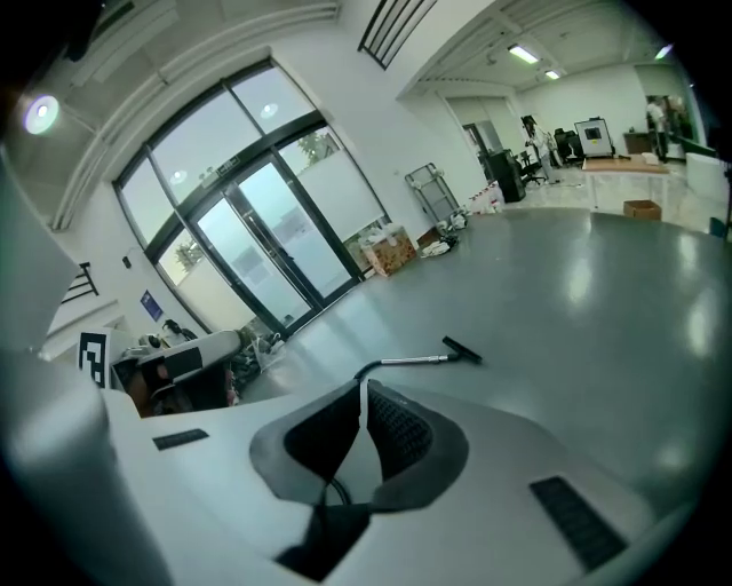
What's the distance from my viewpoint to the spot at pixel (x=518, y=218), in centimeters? 164.8
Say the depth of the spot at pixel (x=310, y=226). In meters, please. 2.327
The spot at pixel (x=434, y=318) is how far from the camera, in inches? 50.4
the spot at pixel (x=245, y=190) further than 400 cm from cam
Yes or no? No
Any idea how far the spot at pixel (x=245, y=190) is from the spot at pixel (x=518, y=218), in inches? 144.1
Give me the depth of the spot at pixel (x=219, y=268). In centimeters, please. 201.1
